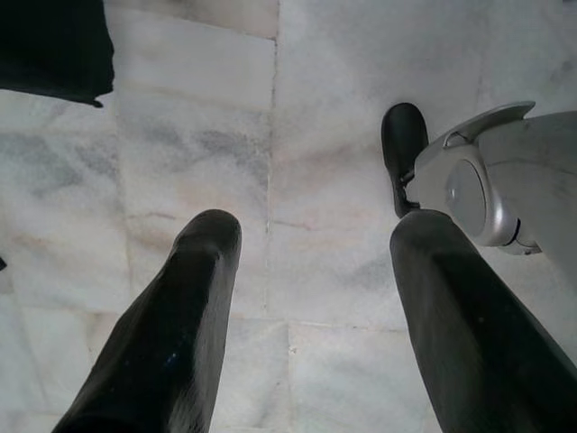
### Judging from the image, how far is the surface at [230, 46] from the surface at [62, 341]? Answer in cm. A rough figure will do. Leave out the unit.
66

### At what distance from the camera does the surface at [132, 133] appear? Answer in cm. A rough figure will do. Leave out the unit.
61

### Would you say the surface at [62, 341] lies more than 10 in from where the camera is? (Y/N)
Y

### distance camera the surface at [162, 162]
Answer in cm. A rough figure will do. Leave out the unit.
61

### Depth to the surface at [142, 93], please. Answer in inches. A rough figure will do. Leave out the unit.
23

